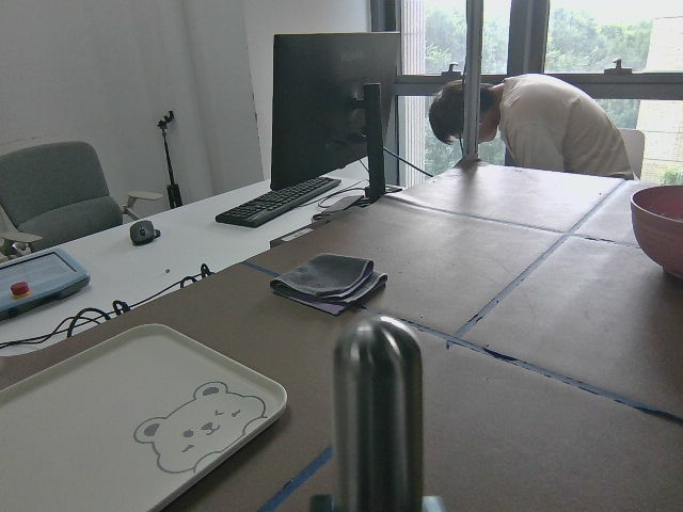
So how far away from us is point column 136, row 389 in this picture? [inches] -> 20.9 inches
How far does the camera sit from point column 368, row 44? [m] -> 1.233 metres
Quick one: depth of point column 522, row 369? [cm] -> 52.1 centimetres
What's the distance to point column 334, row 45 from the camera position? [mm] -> 1115 millimetres
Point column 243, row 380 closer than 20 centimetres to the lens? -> no
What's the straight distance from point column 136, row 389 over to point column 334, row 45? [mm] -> 876 millimetres
